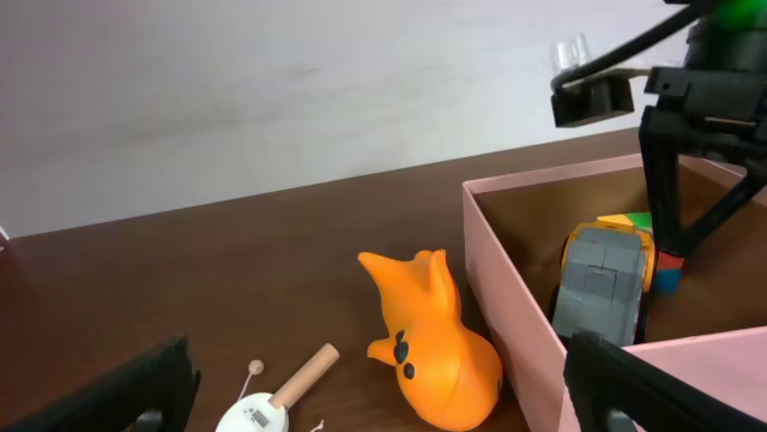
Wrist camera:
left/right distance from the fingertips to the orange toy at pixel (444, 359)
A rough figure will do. Right by 3 cm
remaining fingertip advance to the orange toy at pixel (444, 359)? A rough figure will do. Approx. 9 cm
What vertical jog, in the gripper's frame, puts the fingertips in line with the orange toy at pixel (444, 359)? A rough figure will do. Down by 10 cm
